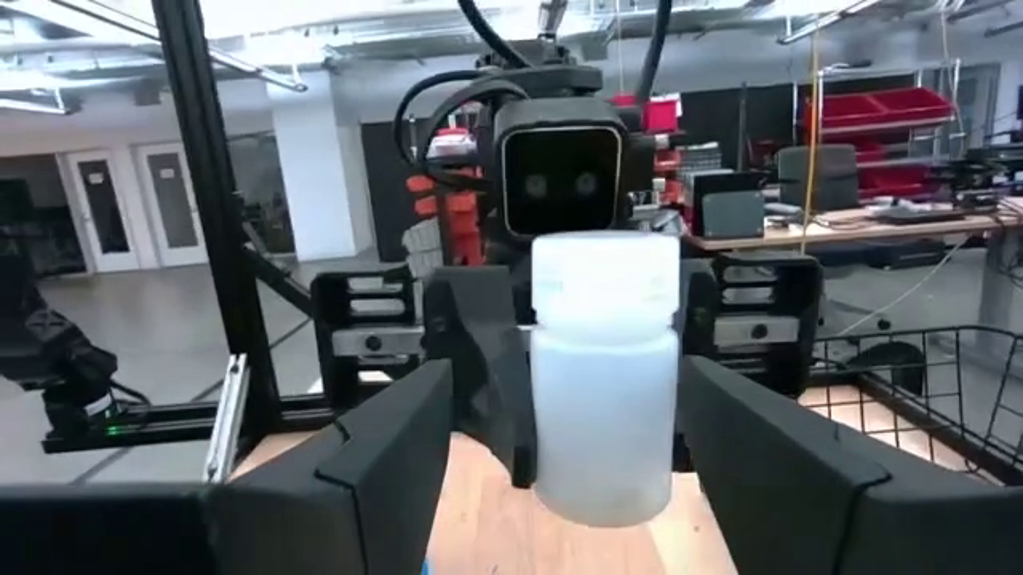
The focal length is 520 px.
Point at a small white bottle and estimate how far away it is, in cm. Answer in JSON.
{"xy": [605, 272], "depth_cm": 10.3}
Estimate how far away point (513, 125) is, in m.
0.184
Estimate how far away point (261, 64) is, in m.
4.562
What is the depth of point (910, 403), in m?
0.533
